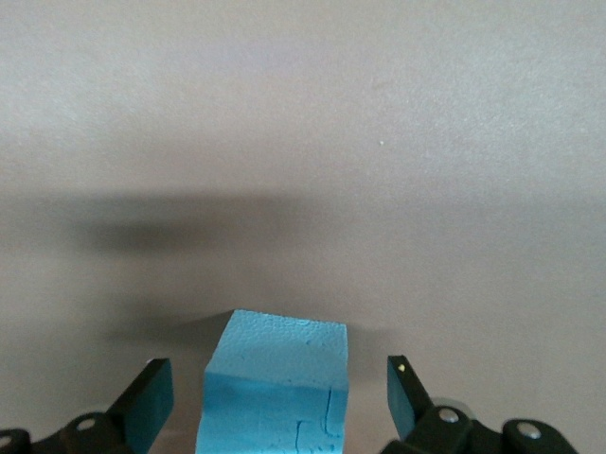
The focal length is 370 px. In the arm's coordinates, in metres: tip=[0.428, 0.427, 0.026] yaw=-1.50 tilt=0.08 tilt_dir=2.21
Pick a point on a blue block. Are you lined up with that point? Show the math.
Blue block: pixel (276, 385)
Going straight down, the gripper lands at: (281, 361)
Error right in the picture ≈ 0.002 m
Error up in the picture ≈ 0.005 m (measured in the arm's xy plane; from this camera angle, the point appears below the landing spot)
Picture right, in the arm's axes = (cos(yaw), sin(yaw)) = (cos(-1.50), sin(-1.50)) = (0.071, -0.997)
Picture up, in the arm's axes = (-sin(yaw), cos(yaw)) = (0.997, 0.071)
Move = error right × picture right + error up × picture up = 0.002 × (0.071, -0.997) + 0.005 × (0.997, 0.071) = (0.005, -0.002) m
Target = tip + move = (0.428, 0.427) + (0.005, -0.002) = (0.433, 0.425) m
Distance to move = √(0.005² + (-0.002)²) = 0.005 m
Lined up (within 0.02 m)? 0.005 < 0.02, so yes
